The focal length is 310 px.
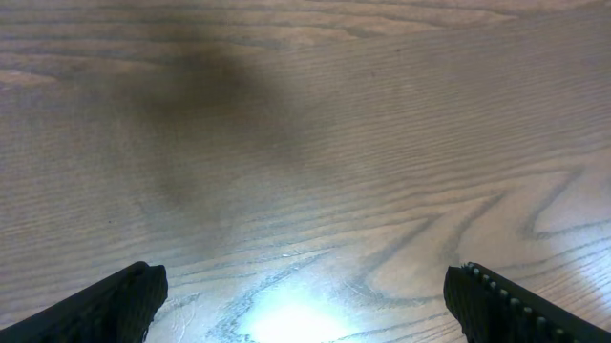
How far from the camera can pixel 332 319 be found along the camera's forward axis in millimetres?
259

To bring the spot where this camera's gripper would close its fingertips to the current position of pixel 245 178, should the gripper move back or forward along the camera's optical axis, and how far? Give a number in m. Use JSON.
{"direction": "forward", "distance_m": 0.159}

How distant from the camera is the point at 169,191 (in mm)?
239

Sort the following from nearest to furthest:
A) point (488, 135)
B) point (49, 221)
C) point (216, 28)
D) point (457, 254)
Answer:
point (49, 221), point (216, 28), point (457, 254), point (488, 135)

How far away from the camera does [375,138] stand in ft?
0.94

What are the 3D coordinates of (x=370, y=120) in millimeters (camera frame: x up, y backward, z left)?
(48, -287, -58)

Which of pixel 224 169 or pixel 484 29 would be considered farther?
pixel 484 29

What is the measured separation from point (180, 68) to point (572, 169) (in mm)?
413

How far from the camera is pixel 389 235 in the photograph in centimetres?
27.9

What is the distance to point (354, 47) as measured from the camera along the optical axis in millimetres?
291

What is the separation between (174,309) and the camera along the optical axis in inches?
9.10

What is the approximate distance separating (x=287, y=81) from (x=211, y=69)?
0.212ft

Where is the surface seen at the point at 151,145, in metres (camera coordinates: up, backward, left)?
(0.021, -0.239, 0.121)

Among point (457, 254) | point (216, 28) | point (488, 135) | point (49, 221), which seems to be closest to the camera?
point (49, 221)

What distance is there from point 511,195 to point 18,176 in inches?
16.72

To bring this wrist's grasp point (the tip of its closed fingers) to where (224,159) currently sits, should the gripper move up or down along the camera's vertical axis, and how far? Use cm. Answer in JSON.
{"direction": "up", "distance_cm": 4.4}

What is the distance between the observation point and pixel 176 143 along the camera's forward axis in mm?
244

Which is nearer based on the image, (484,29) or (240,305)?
(240,305)

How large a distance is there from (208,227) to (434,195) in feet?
0.68

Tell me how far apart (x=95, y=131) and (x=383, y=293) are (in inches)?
10.54

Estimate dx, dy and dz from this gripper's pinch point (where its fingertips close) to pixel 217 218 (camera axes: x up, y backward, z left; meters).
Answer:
(-0.003, -0.150, 0.071)

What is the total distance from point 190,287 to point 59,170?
5.04 inches

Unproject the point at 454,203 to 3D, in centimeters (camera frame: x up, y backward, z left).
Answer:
(-3.0, -29.9, -14.2)

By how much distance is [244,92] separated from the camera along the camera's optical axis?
0.26m

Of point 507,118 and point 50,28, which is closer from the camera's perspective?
point 50,28

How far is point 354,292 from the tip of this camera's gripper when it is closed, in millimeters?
189

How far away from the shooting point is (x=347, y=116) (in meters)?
0.28
